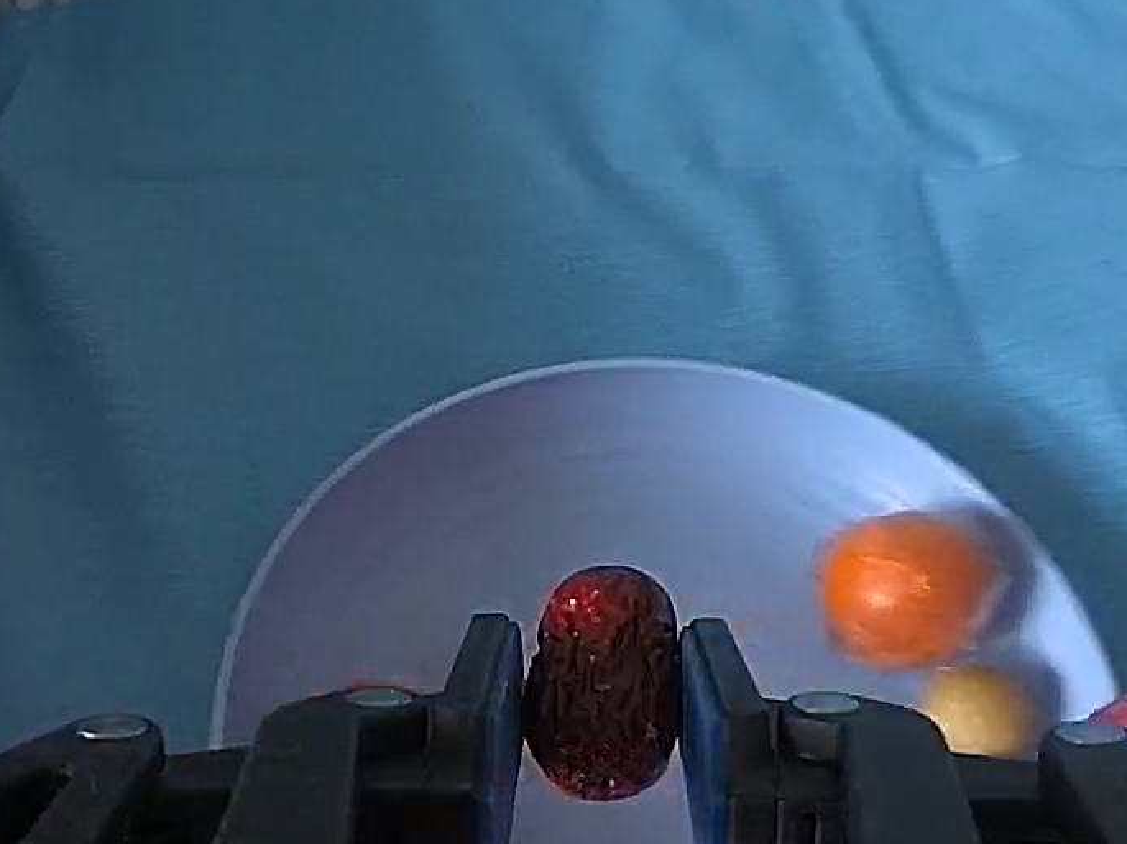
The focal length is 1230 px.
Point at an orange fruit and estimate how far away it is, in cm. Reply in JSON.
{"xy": [909, 585], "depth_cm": 26.5}
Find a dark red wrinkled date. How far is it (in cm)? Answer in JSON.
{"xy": [600, 695], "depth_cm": 13.4}
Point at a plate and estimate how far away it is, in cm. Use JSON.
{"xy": [708, 481], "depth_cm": 30.0}
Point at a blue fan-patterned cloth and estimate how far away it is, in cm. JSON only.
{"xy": [855, 58], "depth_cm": 44.6}
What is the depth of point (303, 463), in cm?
30.1
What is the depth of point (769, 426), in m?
0.303
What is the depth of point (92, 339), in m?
0.318
